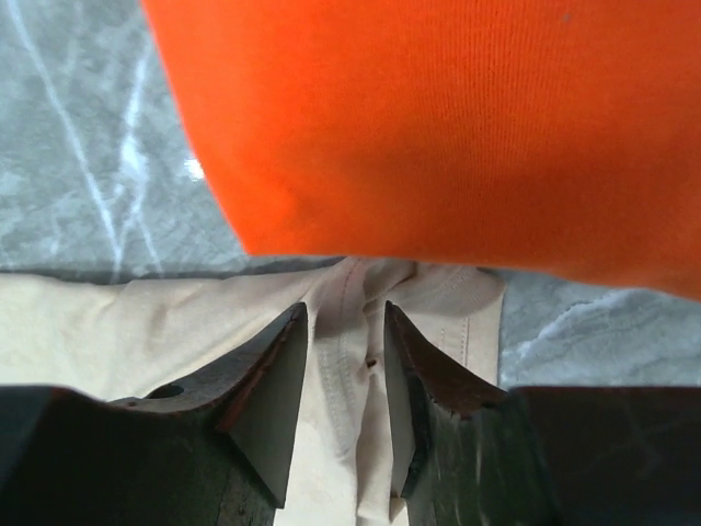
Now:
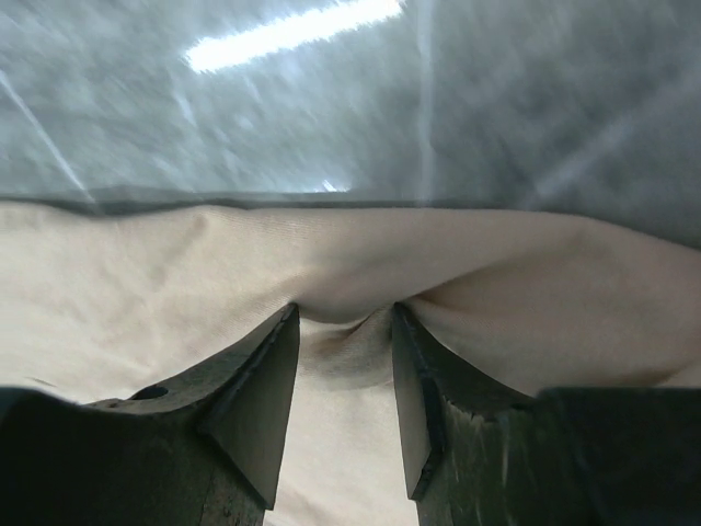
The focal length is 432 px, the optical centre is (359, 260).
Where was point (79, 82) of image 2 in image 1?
out of view
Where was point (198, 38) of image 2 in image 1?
out of view
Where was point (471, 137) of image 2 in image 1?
[72, 94]
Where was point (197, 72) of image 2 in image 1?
out of view
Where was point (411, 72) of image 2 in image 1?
[24, 61]
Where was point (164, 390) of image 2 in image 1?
on the gripper
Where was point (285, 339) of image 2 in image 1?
on the gripper
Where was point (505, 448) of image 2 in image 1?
on the gripper
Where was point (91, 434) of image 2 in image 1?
on the gripper
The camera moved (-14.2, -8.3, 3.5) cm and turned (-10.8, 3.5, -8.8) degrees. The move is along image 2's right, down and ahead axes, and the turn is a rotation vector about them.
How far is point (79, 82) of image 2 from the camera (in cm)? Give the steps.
Match in image 1: out of view, so can't triangulate
Estimated depth ~ 13.9 cm
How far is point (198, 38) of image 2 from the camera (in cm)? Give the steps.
Match in image 1: out of view, so can't triangulate
Estimated depth ~ 12.0 cm
